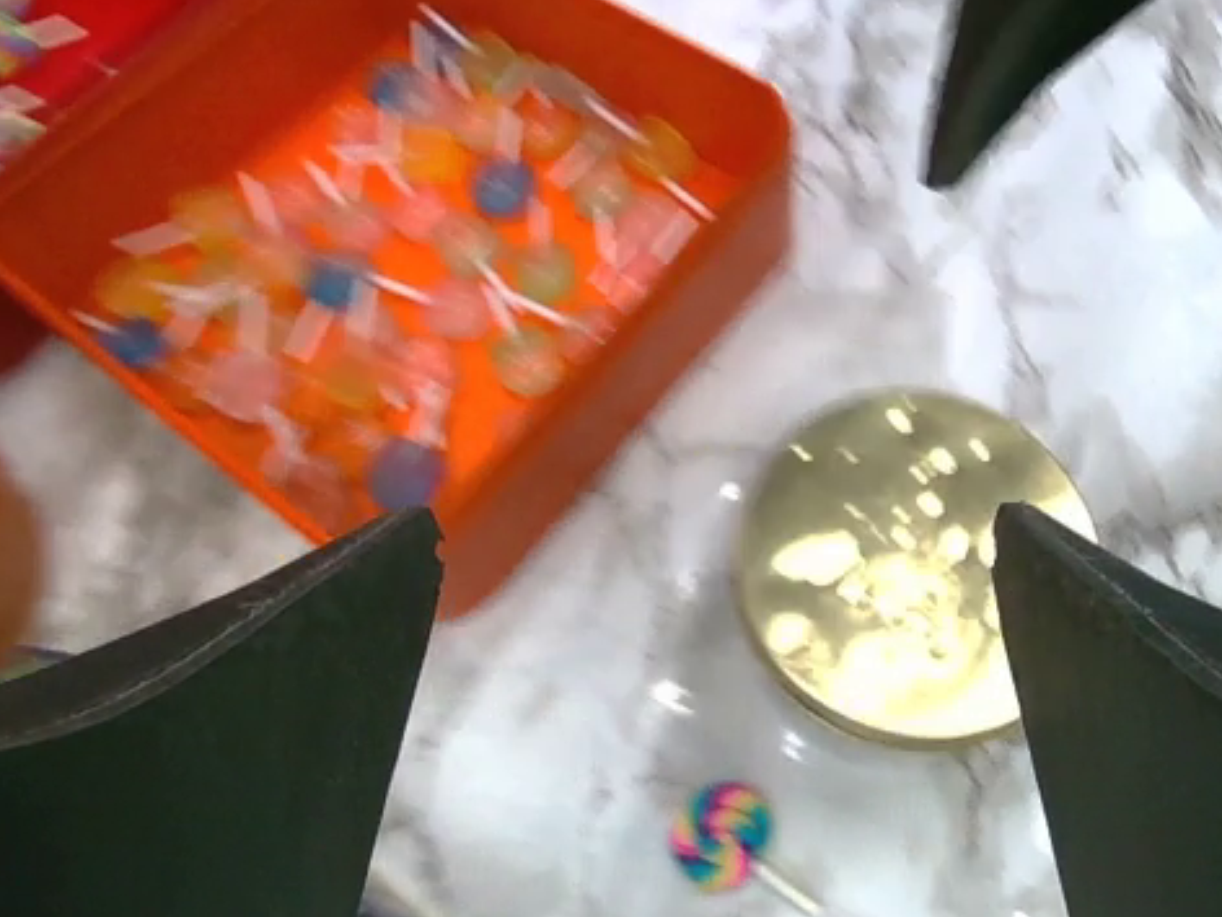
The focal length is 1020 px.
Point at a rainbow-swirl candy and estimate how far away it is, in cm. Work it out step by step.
Position in the image: (726, 827)
Endpoints: (695, 883), (743, 786)
Span in the image = sqrt((743 - 695)**2 + (883 - 786)**2) = 108 px
Physical span ~ 2.6 cm
Distance from the camera = focal length * physical span / span in the image = 1020 * 2.6 / 108 = 24.6 cm
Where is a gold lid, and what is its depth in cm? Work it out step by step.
Position in the image: (863, 584)
Endpoints: (837, 724), (970, 403)
Span in the image = sqrt((970 - 837)**2 + (724 - 403)**2) = 347 px
Physical span ~ 8.2 cm
Distance from the camera = focal length * physical span / span in the image = 1020 * 8.2 / 347 = 24.1 cm
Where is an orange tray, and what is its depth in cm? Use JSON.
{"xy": [231, 102], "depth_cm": 34.7}
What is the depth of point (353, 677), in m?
0.124
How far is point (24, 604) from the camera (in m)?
0.287
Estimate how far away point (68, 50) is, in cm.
39.8
